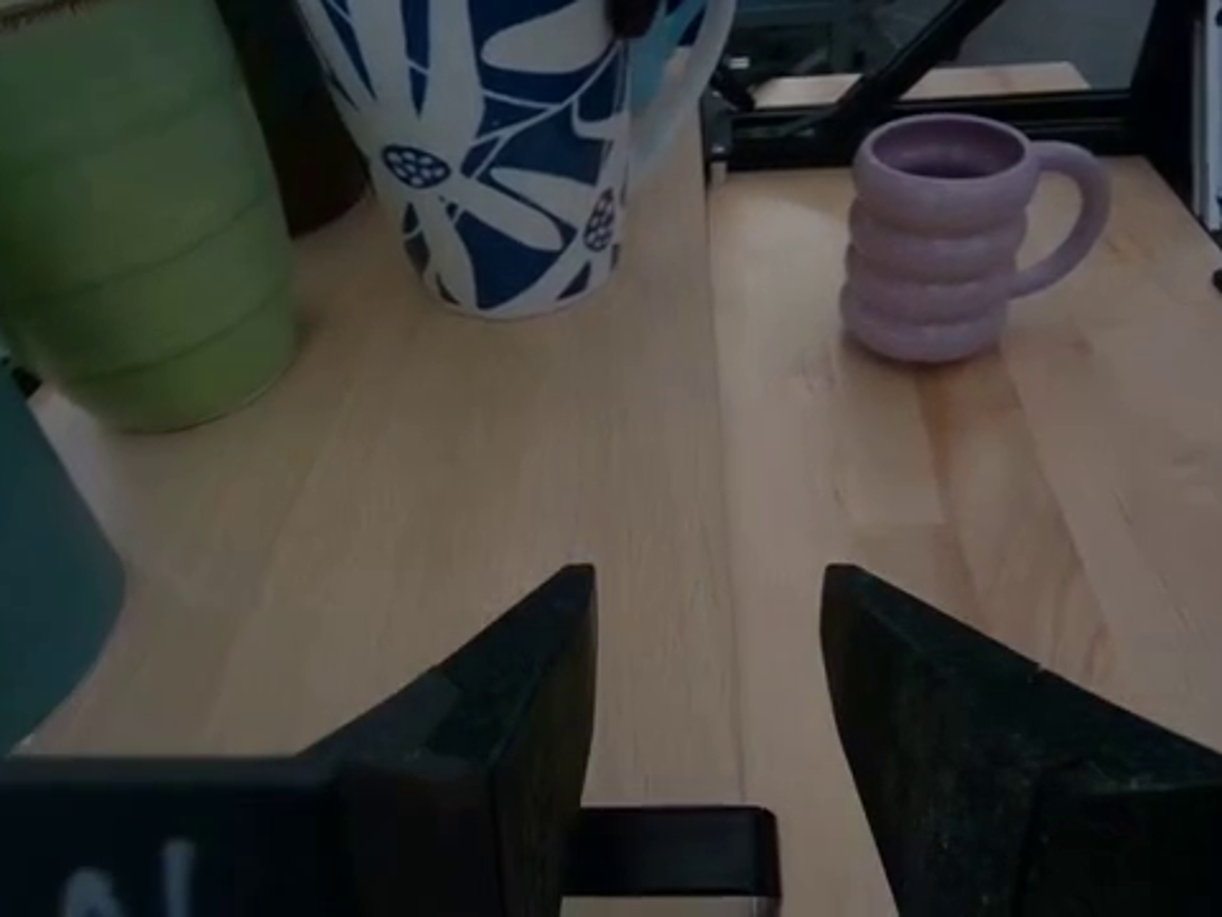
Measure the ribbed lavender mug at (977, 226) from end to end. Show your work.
True size ≈ 11.6 cm
Endpoints: (965, 356), (988, 120)
Size in pixels = √((988 − 965)² + (356 − 120)²) = 237 px
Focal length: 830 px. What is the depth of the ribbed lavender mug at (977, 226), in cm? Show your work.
Distance from the camera = focal length × true size ÷ size in pixels = 830 × 11.6 ÷ 237 = 40.6 cm
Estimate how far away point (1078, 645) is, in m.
0.32
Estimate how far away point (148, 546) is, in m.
0.19
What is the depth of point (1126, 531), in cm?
35.6
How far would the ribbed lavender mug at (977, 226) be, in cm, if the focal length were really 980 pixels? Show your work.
Distance from the camera = focal length × true size ÷ size in pixels = 980 × 11.6 ÷ 237 = 48.0 cm
